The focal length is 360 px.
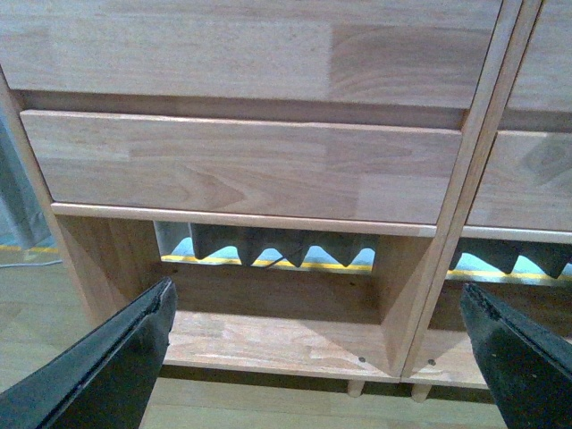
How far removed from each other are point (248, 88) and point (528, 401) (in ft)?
1.26

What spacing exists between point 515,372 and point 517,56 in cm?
39.2

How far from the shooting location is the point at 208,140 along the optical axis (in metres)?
0.44

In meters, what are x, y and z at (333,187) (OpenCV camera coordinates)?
(0.062, -0.042, 0.462)

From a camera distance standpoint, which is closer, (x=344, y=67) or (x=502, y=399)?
(x=502, y=399)

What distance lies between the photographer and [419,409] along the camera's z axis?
0.76 metres

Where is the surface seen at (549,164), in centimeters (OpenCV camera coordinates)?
(31.7, -6.6, 42.5)

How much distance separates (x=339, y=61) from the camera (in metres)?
0.38

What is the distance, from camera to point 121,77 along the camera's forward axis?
40.4cm

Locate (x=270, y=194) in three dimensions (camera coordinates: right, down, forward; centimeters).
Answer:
(-2.0, -3.3, 47.4)

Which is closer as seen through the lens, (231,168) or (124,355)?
(124,355)

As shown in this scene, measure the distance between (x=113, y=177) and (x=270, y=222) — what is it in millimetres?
222

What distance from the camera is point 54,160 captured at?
474 millimetres

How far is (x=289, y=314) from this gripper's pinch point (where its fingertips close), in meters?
0.75

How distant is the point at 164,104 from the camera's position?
1.387 feet

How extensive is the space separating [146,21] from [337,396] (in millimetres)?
762

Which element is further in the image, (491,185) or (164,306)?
(491,185)

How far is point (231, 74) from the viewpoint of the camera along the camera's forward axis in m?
0.39

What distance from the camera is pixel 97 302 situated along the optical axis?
0.65 meters

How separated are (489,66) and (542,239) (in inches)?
10.11

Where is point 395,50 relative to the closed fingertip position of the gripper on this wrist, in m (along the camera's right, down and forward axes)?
(0.105, -0.197, 0.265)

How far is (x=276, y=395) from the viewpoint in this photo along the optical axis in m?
0.77

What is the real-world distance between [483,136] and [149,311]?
43.5cm

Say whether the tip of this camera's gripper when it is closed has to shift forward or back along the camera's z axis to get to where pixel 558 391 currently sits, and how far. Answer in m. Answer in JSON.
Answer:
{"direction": "back", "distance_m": 0.032}

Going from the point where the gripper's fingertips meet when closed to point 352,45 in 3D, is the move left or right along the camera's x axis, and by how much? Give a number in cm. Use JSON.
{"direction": "right", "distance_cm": 6.0}
